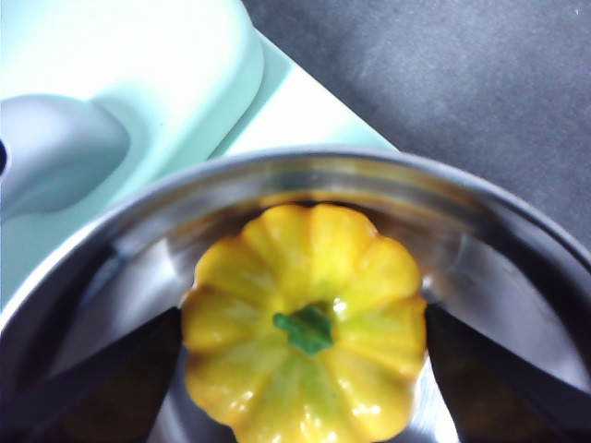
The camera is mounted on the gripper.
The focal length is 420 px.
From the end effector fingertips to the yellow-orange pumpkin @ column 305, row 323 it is 2.2 centimeters.
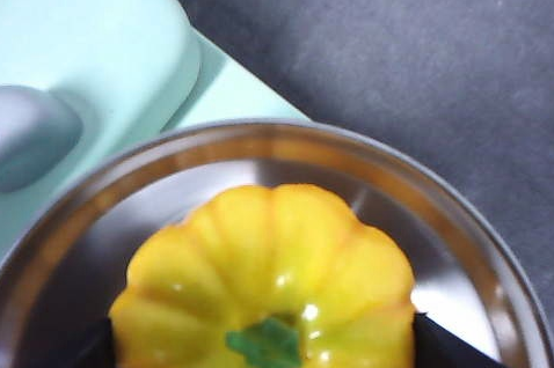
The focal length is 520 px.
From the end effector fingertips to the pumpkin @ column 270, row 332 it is 2.1 centimeters.
